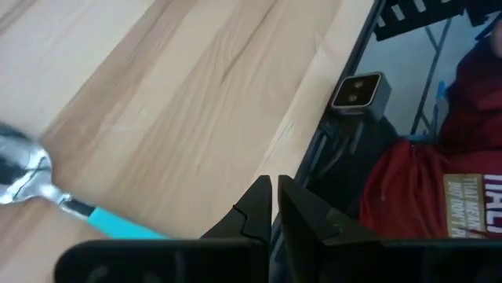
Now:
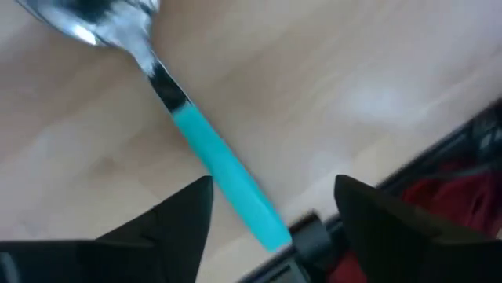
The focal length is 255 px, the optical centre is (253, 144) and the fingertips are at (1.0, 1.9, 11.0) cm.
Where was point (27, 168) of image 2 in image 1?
out of view
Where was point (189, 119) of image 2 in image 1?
[99, 218]
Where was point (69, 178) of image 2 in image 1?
out of view
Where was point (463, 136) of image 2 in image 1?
[325, 138]
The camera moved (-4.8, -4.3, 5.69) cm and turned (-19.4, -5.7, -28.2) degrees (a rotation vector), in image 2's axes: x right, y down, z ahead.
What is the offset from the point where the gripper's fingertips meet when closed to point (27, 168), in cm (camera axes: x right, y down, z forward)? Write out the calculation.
Match in image 1: out of view, so can't triangulate
Depth by eye ≈ 9.8 cm
Right of the camera ≈ -8.8 cm
Down from the camera ≈ 1.0 cm
Offset = (right, down, depth) - fingertips = (-8.8, 1.0, 9.8) - (1.0, 1.9, 11.0) = (-9.8, -0.9, -1.2) cm
If I closed now, would that point be between the fingertips? no
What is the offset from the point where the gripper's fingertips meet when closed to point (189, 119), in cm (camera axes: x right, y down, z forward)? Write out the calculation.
Match in image 1: (99, 218)
Lens distortion: small
Corrected for the turn = (99, 218) rotated by (19.4, 5.7, 28.2) degrees = (135, 60)
Shift in y = 60 - 119 = -59 px
Pixels from centre = 60 - 144 = -84 px
Depth = (focal length × move down - pixels from centre × move ahead) / shift = (255 × (-4.3) - (-84) × 5.69) / (-59) = (-1096.5 - (-477.96)) / (-59) = -618.54 / (-59) = 10.5 cm
Right of the camera = (x - centre x) × depth / focal length = (189 - 253) × 10.5 / 255 = -2.6 cm
Down from the camera = (y - centre y) × depth / focal length = (119 - 144) × 10.5 / 255 = -1.0 cm
Offset = (right, down, depth) - fingertips = (-2.6, -1.0, 10.5) - (1.0, 1.9, 11.0) = (-3.6, -2.9, -0.5) cm
If I closed now, would that point be between the fingertips? no
